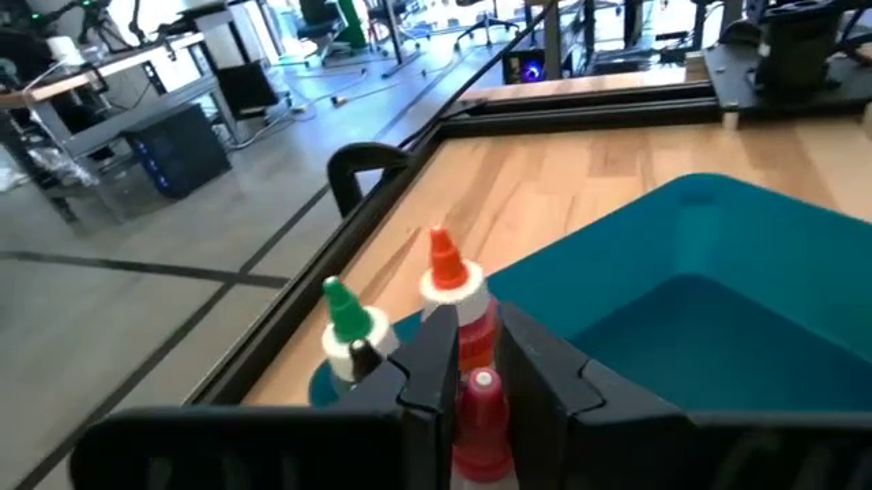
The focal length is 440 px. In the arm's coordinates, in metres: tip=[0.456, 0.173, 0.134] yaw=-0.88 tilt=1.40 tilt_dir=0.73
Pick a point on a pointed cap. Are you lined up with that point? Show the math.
Pointed cap: at (446, 263)
Spot straight below the gripper: below the picture
Gap right in the picture ≈ -0.011 m
Gap up in the picture ≈ 0.053 m
Picture right, in the arm's axes = (cos(yaw), sin(yaw)) = (cos(-0.88), sin(-0.88)) = (0.637, -0.771)
Picture up, in the arm's axes = (-sin(yaw), cos(yaw)) = (0.771, 0.637)
Move = gap right * picture right + gap up * picture up = -0.011 * (0.637, -0.771) + 0.053 * (0.771, 0.637) = (0.034, 0.042) m
Goal = tip + move = (0.456, 0.173) + (0.034, 0.042) = (0.490, 0.215) m
Distance to move = sqrt(0.034^2 + 0.042^2) = 0.054 m
Lined up (within 0.02 m)? 0.054 >= 0.02, so no
